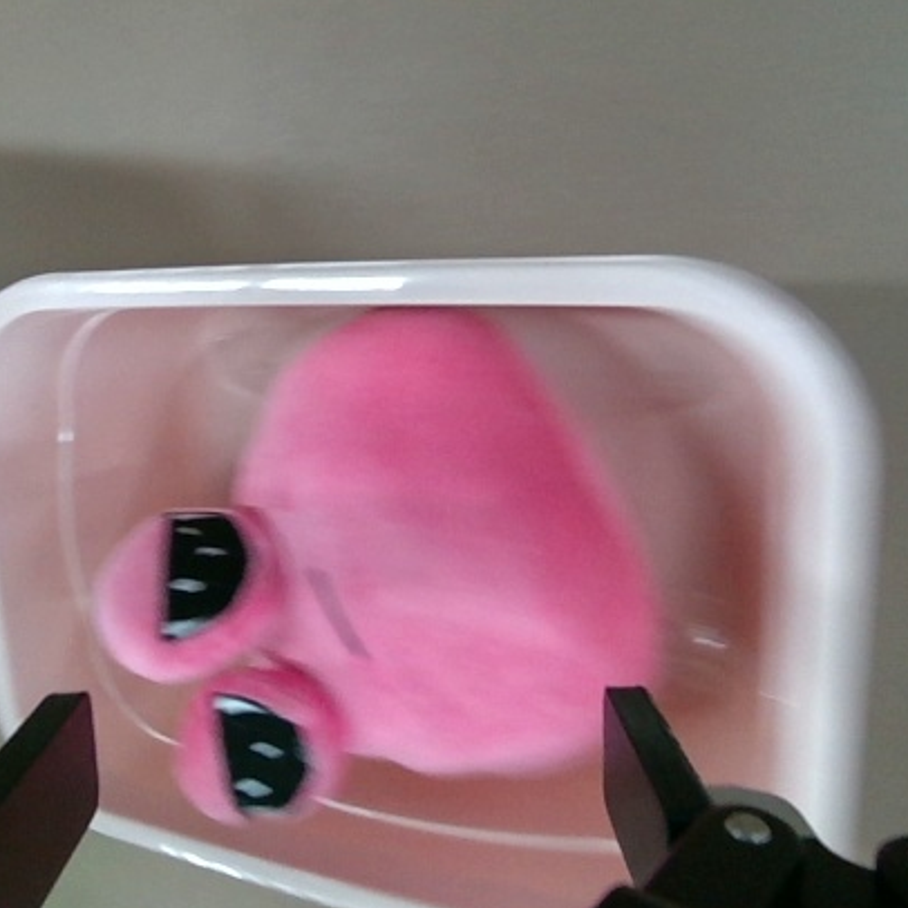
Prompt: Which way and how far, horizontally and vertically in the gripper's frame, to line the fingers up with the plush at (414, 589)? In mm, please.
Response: 14 mm right, 26 mm down

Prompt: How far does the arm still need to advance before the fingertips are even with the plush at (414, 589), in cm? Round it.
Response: 14 cm

